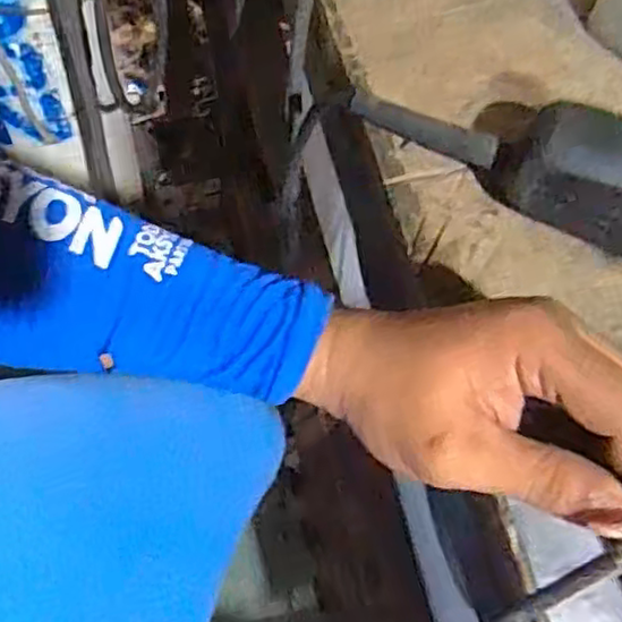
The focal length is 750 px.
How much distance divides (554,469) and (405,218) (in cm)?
16.7

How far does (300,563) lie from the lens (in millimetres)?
1073

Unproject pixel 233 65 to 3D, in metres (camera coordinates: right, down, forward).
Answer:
(-0.138, -0.429, 1.285)

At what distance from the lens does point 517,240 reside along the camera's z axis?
1.337 feet

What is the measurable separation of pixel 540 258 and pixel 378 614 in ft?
2.44

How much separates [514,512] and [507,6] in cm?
29.6

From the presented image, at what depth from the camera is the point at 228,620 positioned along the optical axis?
105.2cm

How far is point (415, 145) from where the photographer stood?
422 millimetres

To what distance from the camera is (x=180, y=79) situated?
129.5cm

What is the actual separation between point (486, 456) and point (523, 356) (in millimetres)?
39

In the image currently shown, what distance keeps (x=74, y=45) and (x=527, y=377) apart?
2.221ft

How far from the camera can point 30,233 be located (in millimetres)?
305

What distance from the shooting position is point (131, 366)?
1.109 ft

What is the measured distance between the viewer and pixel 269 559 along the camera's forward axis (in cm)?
108.5

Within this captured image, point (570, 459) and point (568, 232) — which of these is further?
point (568, 232)

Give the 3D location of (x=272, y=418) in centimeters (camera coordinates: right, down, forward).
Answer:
(-3.7, 9.5, 67.7)

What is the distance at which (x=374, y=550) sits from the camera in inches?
41.57

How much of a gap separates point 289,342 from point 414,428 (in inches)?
2.51

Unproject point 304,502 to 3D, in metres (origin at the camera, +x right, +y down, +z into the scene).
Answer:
(-0.016, 0.273, 1.104)
